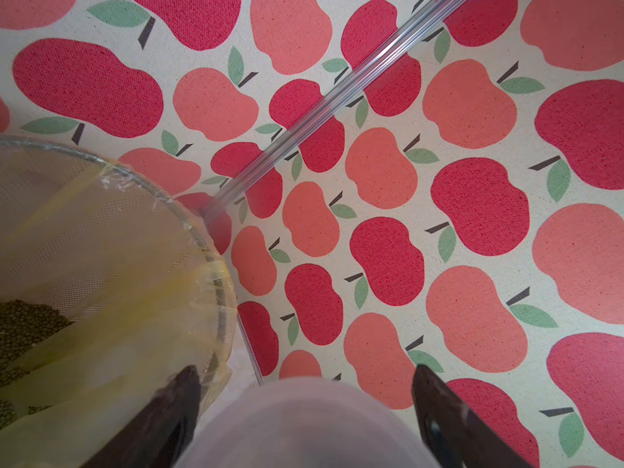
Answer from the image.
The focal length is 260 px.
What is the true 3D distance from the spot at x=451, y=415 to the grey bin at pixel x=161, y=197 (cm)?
29.6 centimetres
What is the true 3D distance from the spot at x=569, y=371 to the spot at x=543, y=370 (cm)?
3.4 centimetres
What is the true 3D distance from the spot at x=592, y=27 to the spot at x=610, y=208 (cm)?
30.1 centimetres
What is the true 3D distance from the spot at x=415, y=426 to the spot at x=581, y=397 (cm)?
27.4 centimetres
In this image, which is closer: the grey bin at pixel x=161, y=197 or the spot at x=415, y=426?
The grey bin at pixel x=161, y=197
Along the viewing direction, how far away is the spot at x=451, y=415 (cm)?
7.3 centimetres
